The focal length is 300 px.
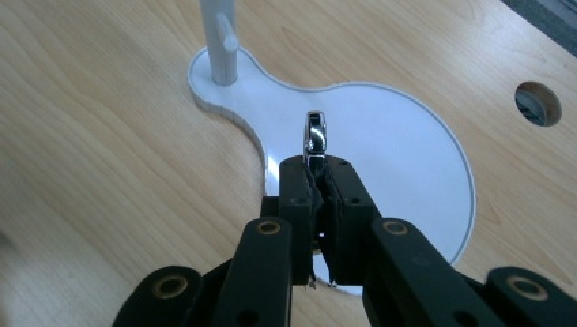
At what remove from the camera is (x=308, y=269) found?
0.08 metres

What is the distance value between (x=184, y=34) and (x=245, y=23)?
0.183 ft

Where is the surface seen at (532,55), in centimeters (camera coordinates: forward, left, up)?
(31.0, -25.9, 11.4)

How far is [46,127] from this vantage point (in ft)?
0.73

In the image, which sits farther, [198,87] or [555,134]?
[555,134]

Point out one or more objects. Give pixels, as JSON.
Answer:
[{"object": "shiny metal utensil", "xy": [315, 135]}, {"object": "white post", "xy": [218, 41]}]

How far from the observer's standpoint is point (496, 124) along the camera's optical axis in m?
0.28

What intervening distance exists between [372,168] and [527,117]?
0.19m

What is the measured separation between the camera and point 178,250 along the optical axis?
208 millimetres

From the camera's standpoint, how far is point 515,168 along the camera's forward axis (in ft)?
0.87

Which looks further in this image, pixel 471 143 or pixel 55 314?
pixel 471 143

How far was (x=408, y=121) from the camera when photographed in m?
0.25

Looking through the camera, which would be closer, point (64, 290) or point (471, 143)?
point (64, 290)

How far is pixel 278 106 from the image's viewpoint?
0.24 m

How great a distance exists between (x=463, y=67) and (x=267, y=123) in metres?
0.21

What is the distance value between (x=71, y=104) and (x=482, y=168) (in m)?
0.35

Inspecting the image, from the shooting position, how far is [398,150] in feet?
0.80

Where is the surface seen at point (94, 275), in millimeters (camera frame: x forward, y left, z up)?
(197, 130, -76)
